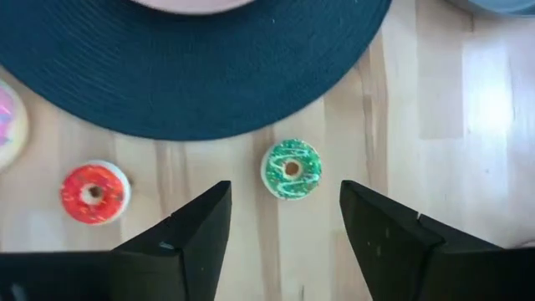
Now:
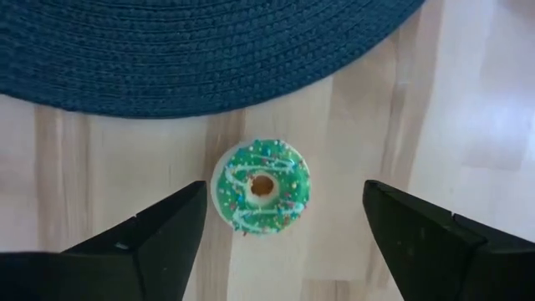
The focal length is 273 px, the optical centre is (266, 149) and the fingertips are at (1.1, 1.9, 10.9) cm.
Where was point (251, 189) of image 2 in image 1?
[285, 170]
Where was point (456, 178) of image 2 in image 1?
[419, 146]
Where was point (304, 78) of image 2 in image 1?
[306, 100]
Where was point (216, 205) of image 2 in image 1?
[266, 182]
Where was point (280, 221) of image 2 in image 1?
[306, 187]
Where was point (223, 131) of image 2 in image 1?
[263, 138]
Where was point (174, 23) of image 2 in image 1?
[226, 83]
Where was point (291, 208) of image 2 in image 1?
[311, 178]
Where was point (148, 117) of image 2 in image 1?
[218, 138]
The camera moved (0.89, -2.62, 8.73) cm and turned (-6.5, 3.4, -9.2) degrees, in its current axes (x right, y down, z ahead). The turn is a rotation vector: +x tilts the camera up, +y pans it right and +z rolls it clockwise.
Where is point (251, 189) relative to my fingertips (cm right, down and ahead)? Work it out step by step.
In image 1: (285, 170)
Lens distortion: small
Corrected for the turn = (285, 170) rotated by (6.5, -3.4, 9.2) degrees = (268, 141)
Shift in y = 141 - 189 = -48 px
Pixels from centre = 141 - 149 = -8 px
Depth = (focal length * move down - pixels from centre * move ahead) / shift = (273 * (-2.62) - (-8) * 8.73) / (-48) = (-715.26 - (-69.84)) / (-48) = -645.42 / (-48) = 13.4 cm
Right of the camera = (x - centre x) * depth / focal length = (251 - 266) * 13.4 / 273 = -0.7 cm
Down from the camera = (y - centre y) * depth / focal length = (189 - 149) * 13.4 / 273 = 2.0 cm
Offset = (right, down, depth) - fingertips = (-0.7, 2.0, 13.4) - (1.1, 1.9, 10.9) = (-1.8, 0.1, 2.5) cm
Would the fingertips close on that exact spot? no
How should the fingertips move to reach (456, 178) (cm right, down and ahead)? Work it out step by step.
In image 1: (419, 146)
Lens distortion: small
Corrected for the turn = (419, 146) rotated by (6.5, -3.4, 9.2) degrees = (400, 138)
Shift in x = 400 - 456 = -56 px
Pixels from centre = 400 - 266 = 134 px
Depth = (focal length * move right - pixels from centre * move ahead) / shift = (273 * 0.89 - 134 * 8.73) / (-56) = (242.97 - 1169.82) / (-56) = -926.85 / (-56) = 16.6 cm
Right of the camera: about 11.7 cm
Down from the camera: about 1.8 cm
Offset = (right, down, depth) - fingertips = (11.7, 1.8, 16.6) - (1.1, 1.9, 10.9) = (10.6, -0.1, 5.7) cm
Would the fingertips close on that exact spot? no
